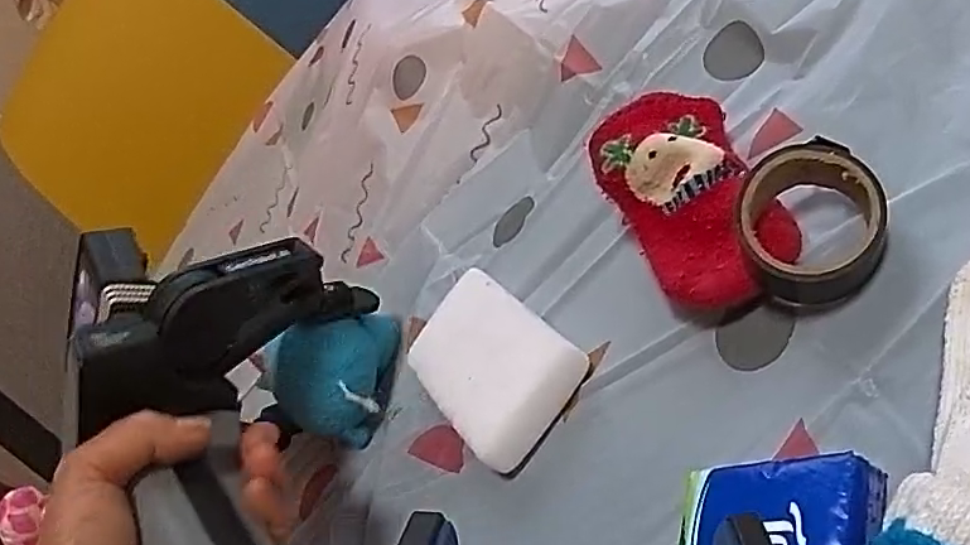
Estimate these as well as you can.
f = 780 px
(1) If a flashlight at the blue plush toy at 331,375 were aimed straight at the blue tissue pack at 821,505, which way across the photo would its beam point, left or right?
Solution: Right
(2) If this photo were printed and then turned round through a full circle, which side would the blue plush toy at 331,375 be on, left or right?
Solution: Left
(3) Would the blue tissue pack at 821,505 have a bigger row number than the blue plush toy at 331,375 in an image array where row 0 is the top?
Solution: Yes
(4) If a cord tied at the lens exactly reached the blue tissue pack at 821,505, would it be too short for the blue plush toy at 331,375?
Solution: Yes
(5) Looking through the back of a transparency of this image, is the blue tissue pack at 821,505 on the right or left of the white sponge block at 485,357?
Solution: Left
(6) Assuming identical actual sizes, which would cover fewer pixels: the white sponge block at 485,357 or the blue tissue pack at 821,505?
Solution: The white sponge block
